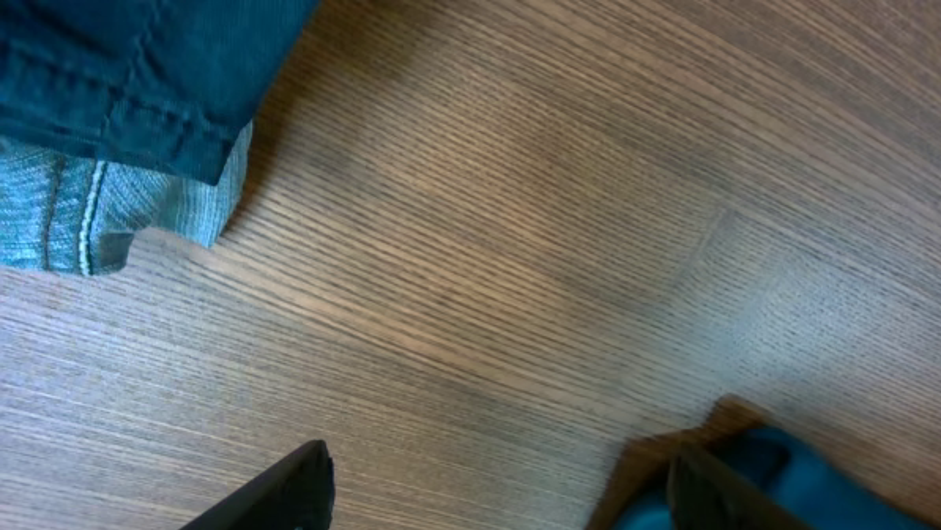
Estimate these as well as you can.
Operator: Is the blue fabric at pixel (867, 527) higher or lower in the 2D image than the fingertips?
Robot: In the 2D image, the blue fabric at pixel (867, 527) appears lower than the fingertips.
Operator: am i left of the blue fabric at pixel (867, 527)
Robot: yep
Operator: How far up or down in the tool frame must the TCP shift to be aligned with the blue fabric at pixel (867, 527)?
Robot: It's 0.133 metres down.
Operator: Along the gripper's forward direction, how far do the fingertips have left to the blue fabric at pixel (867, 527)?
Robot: 0.092 metres more.
